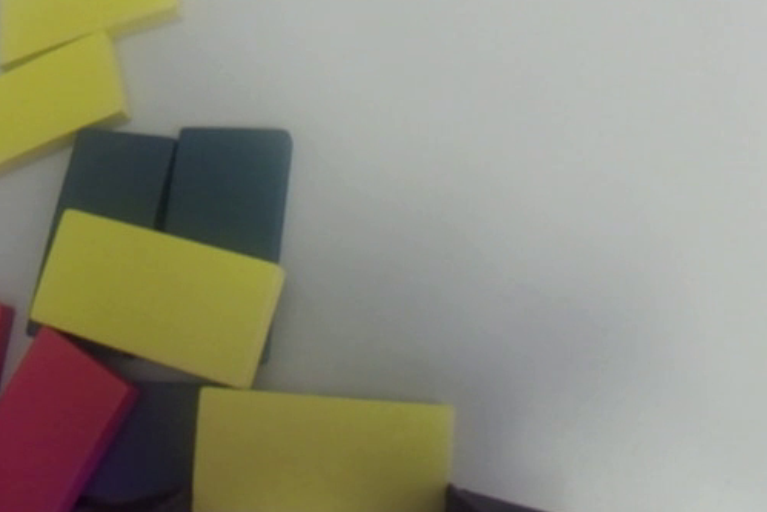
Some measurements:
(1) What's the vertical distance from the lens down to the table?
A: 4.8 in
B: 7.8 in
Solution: A: 4.8 in
